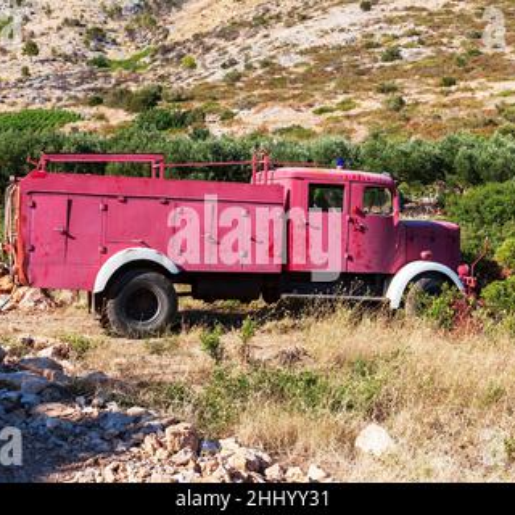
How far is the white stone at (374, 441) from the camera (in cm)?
534.8
